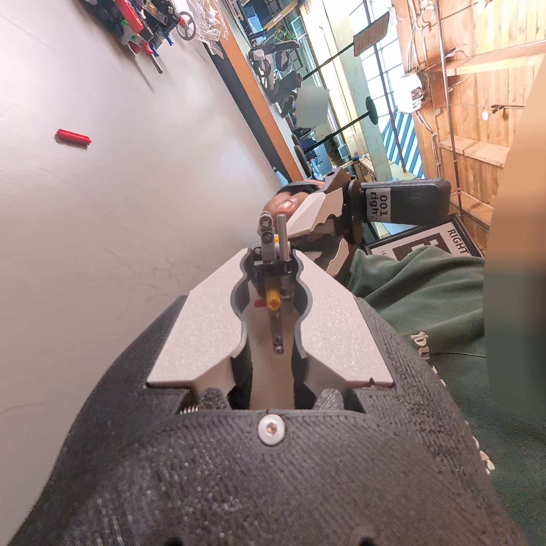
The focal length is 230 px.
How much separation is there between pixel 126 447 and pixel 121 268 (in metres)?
0.098

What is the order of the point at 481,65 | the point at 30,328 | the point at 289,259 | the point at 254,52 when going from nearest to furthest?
the point at 30,328 → the point at 289,259 → the point at 254,52 → the point at 481,65

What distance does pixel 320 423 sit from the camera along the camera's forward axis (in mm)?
51

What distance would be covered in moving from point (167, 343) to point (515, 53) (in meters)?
4.580

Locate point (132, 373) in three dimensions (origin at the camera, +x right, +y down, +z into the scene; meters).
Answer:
(-0.040, 0.029, 0.065)

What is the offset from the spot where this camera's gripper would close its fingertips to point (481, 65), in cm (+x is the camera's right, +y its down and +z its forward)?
(269.6, -267.1, 281.3)

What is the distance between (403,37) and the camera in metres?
3.928

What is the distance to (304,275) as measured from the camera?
10.7 centimetres

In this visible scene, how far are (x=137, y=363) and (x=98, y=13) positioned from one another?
0.947ft

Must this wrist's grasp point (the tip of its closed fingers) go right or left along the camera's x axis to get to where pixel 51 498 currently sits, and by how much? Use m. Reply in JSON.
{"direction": "left", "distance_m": 0.042}

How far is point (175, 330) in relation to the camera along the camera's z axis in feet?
0.259

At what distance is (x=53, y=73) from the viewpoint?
0.133 meters

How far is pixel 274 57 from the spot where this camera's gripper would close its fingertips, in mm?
824

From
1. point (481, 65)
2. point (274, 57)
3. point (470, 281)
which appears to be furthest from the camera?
point (481, 65)

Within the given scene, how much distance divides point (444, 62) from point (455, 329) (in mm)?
4965

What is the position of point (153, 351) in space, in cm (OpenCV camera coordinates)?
(-3.7, 2.4, 7.1)

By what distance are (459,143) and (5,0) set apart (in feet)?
19.005

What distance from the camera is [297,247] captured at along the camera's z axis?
23.4 centimetres

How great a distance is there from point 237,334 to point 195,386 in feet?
0.066

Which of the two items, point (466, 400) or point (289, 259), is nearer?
point (289, 259)

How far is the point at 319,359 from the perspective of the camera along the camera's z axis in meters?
0.069

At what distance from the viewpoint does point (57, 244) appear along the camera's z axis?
0.327 ft

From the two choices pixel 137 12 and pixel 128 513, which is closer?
pixel 128 513

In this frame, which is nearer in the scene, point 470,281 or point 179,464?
point 179,464

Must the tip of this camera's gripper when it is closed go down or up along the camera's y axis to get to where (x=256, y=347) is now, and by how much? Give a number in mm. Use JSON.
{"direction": "down", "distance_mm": 83}

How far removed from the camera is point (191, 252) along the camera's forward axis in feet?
0.591

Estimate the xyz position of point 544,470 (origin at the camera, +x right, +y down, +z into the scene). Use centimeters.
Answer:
(21.1, 15.3, 17.8)
